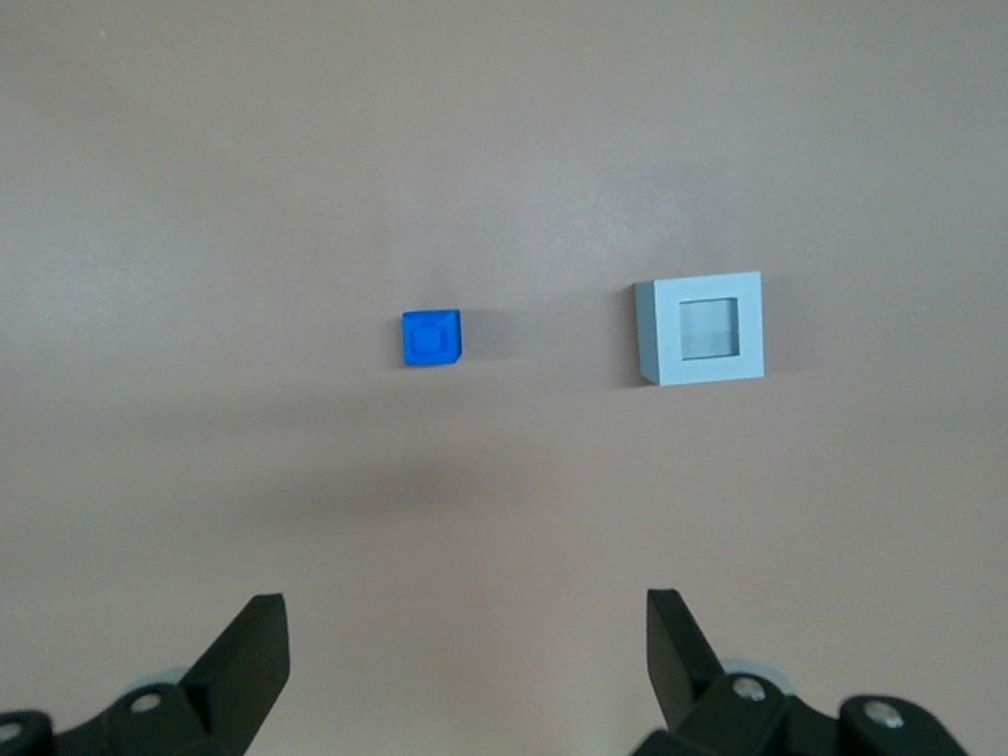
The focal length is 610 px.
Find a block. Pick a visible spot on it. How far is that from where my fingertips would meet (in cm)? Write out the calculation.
Where the fingertips would meet: pixel (472, 587), depth ≈ 15.5 cm
Block: pixel (698, 323), depth ≈ 52.5 cm
Ahead = object depth - fingertip depth = 52.5 - 15.5 = 37.0 cm
Right of the fingertips ≈ 17.2 cm
Down from the fingertips ≈ -10.1 cm
Total distance = √(ahead² + right² + down²) = √(37.0² + 17.2² + (-10.1)²) = 42.0 cm
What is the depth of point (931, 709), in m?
0.649
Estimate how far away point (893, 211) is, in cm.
57.9
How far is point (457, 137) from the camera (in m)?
0.569
